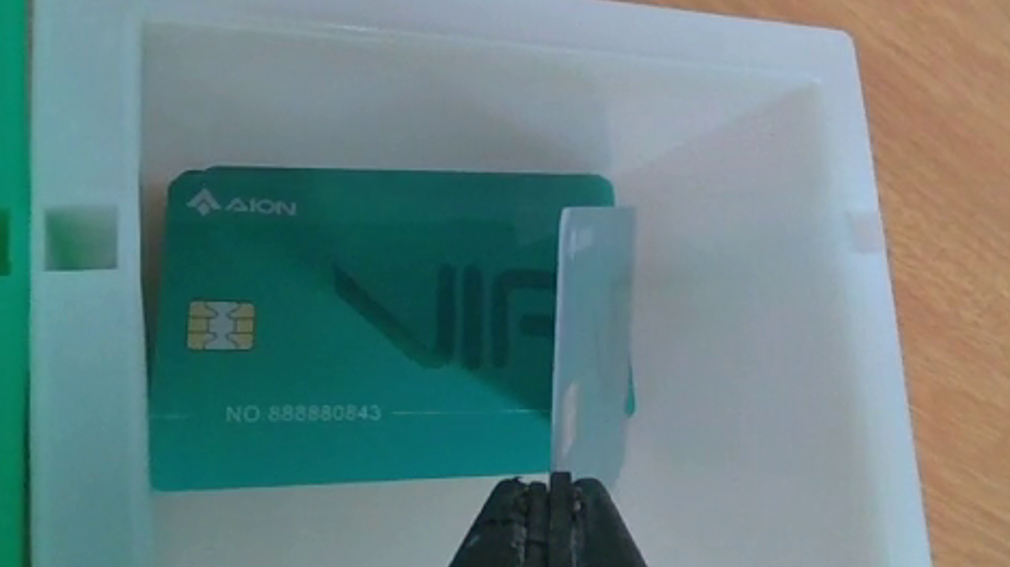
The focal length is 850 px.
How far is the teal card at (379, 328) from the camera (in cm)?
16.0
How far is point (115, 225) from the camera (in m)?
0.088
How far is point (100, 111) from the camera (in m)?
0.090
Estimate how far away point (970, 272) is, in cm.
26.3
